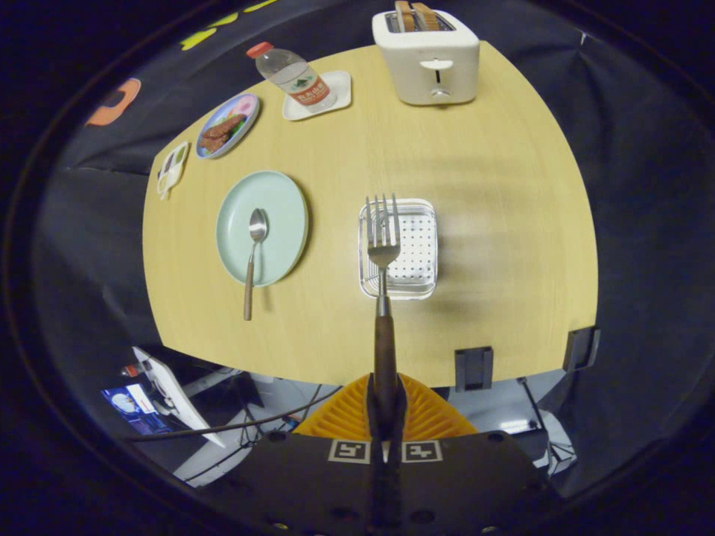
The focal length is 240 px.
In this image, the depth of the pale green plate @ x=262, y=228 is roughly 368 mm.
The distance from the camera to the wooden table @ x=488, y=223 comes out to 268 mm.
From where the picture was taken, the spot at x=474, y=419 is about 877 mm away.
The depth of the spot at x=212, y=374 is 1111 mm.
Subtracting the depth of the spot at x=422, y=434 from that of the spot at x=488, y=106 gives 177 mm.
The spot at x=226, y=401 sits 1230 mm from the camera.
The z-distance from the camera to the spot at x=497, y=365 is 273 mm.
The spot at x=450, y=153 is at a depth of 277 mm.
